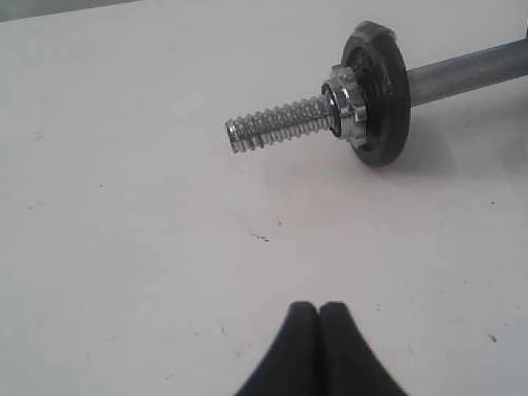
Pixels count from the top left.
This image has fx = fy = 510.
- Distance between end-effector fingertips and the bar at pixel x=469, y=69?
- Around 28 centimetres to the bar at pixel x=469, y=69.
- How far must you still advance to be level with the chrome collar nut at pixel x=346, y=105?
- Close to 23 centimetres.
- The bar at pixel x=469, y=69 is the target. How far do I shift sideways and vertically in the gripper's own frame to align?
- It's 11 centimetres right and 3 centimetres up.
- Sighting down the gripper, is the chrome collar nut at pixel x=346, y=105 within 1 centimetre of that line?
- No
